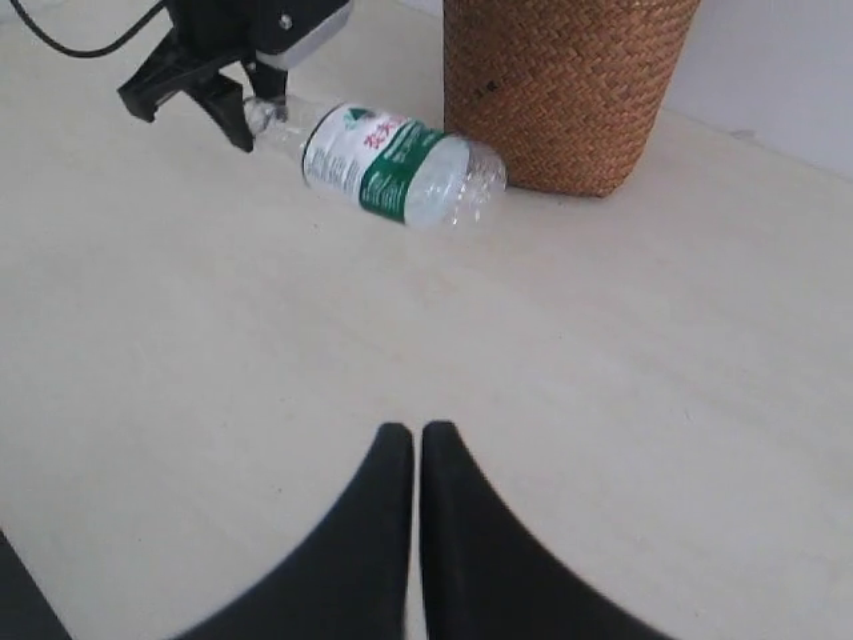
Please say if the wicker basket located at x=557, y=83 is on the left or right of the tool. right
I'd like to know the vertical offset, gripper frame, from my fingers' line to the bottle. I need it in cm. 0.2 cm up
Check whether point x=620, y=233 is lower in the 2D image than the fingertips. no
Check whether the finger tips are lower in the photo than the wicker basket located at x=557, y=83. yes
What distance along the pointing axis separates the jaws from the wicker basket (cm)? ~41.2 cm
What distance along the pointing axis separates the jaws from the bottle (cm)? ~27.9 cm
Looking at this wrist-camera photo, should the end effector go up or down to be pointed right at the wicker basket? up
